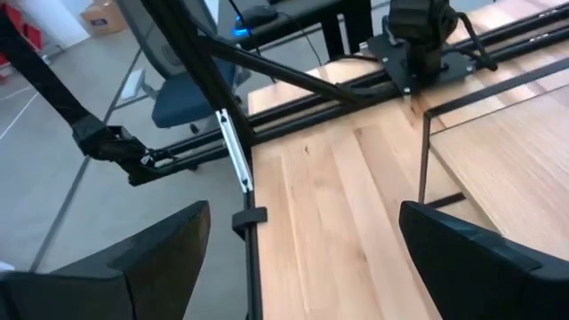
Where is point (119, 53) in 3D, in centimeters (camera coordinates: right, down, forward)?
(-209.1, -139.9, 368.2)

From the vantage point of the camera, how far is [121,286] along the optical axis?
0.183ft

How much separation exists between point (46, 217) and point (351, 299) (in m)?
2.571

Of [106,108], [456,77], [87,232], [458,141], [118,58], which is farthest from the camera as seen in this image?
[118,58]

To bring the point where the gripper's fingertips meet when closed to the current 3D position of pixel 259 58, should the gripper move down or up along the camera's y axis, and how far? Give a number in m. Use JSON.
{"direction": "up", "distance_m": 0.182}

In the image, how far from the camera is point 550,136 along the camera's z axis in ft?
0.799

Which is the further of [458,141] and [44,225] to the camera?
[44,225]

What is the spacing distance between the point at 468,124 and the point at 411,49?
10.90 inches

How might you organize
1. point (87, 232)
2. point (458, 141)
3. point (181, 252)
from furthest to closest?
1. point (87, 232)
2. point (458, 141)
3. point (181, 252)

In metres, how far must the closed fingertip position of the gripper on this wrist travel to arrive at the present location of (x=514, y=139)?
0.245

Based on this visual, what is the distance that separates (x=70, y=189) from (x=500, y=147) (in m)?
2.739

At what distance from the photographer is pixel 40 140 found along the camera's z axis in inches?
118.93

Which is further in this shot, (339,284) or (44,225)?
(44,225)

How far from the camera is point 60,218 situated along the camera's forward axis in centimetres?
206.5

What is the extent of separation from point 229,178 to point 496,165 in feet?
5.263

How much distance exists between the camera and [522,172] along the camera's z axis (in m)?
0.232

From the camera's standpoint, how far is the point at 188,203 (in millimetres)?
1749

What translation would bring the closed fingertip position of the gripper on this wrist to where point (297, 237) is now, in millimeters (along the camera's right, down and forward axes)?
(13, 93, 317)

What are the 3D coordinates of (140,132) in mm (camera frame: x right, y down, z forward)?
(-1130, -235, 2300)

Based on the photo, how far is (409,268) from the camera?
351 mm

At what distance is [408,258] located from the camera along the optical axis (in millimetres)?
358

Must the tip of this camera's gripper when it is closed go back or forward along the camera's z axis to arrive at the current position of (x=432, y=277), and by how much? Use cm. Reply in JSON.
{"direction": "back", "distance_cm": 2.1}

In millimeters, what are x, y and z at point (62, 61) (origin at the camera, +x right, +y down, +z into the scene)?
(-3338, -1531, 4344)

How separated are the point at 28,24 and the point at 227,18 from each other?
16.429ft

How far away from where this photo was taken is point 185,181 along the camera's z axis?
188.0 centimetres

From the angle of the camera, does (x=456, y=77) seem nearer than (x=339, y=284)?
No

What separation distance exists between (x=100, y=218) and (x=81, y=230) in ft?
0.491
